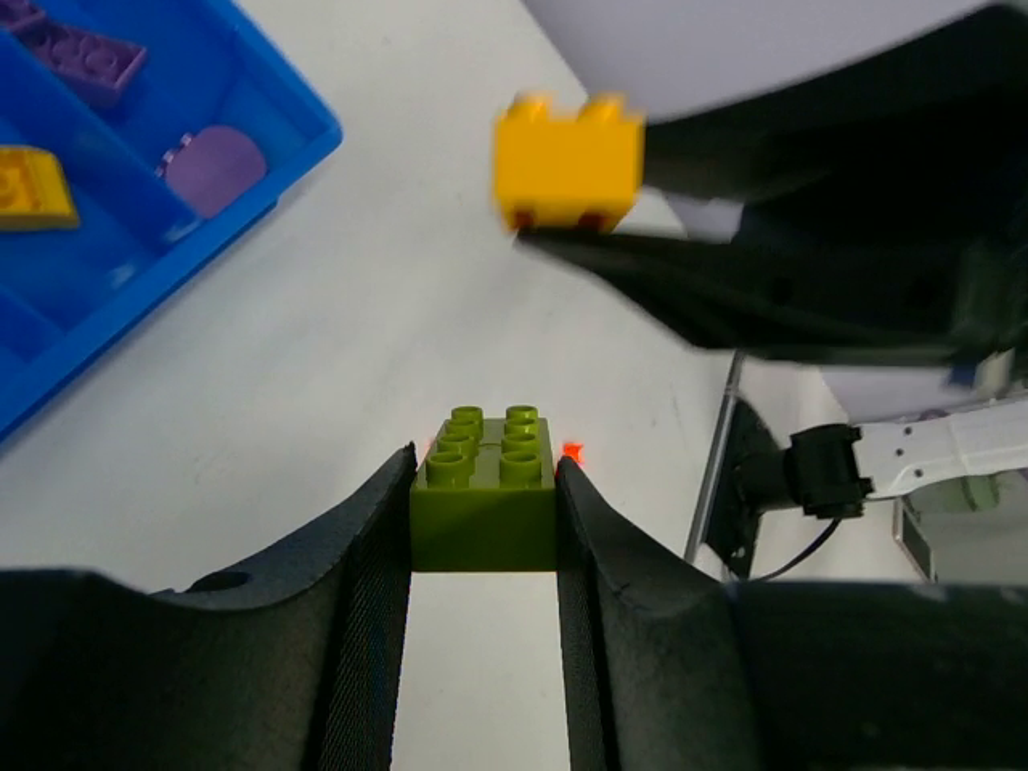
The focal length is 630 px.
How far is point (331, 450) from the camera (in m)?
0.378
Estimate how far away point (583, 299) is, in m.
0.583
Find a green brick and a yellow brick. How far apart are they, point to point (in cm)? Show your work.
Green brick: pixel (484, 498), depth ~ 12.8 cm
Yellow brick: pixel (566, 169), depth ~ 13.4 cm
Difference across the image ~ 7.1 cm
Depth difference = 13.4 - 12.8 = 0.6 cm
Total distance = sqrt(difference across the image**2 + depth difference**2) = sqrt(7.1**2 + 0.6**2) = 7.1 cm
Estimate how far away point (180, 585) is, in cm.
30.6
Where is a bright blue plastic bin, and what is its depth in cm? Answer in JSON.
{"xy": [76, 288], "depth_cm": 30.2}
